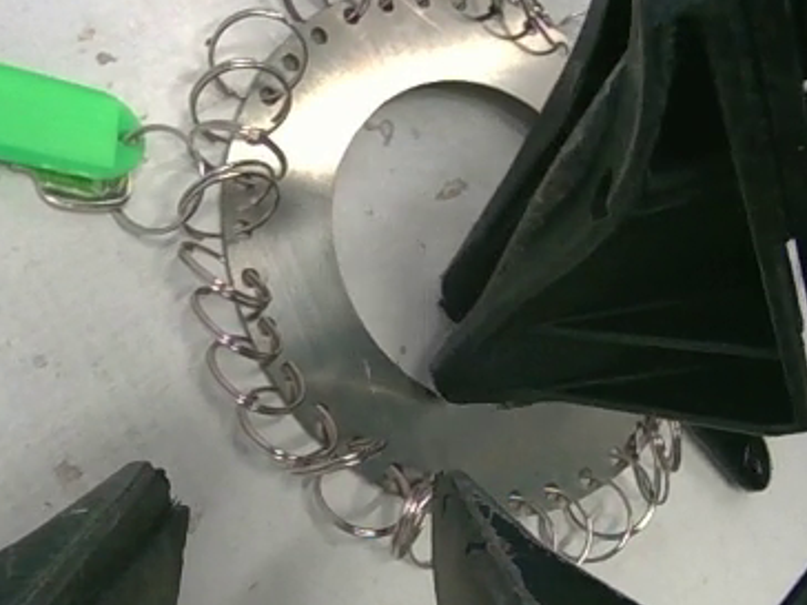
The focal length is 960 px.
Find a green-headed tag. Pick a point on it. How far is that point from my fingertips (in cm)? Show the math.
Where the fingertips would meet: pixel (298, 484), depth ~ 14.9 cm
Green-headed tag: pixel (18, 116), depth ~ 19.1 cm
Forward = object depth - fingertip depth = 19.1 - 14.9 = 4.2 cm
Right of the fingertips ~ -5.7 cm
Down from the fingertips ~ -6.8 cm
Straight-line distance = sqrt(forward**2 + right**2 + down**2) = sqrt(4.2**2 + (-5.7)**2 + (-6.8)**2) = 9.8 cm
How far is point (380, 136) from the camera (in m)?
0.242
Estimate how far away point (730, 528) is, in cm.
27.9
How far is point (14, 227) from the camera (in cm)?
19.6
